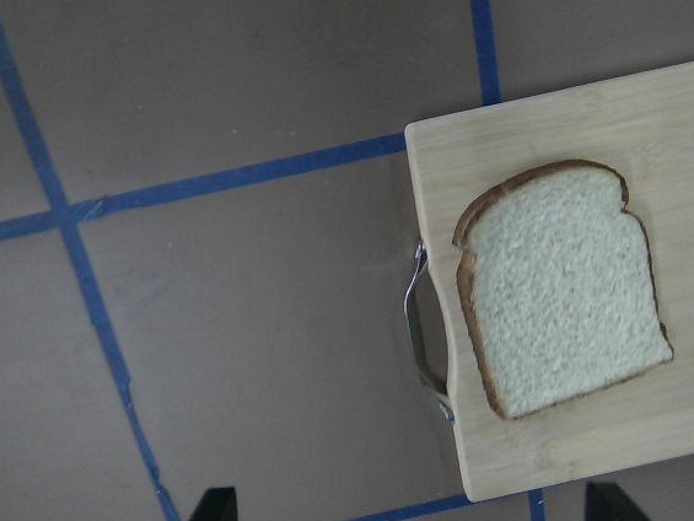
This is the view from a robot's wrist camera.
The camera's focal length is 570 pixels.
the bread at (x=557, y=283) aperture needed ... 10.5 cm
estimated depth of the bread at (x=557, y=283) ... 31.6 cm
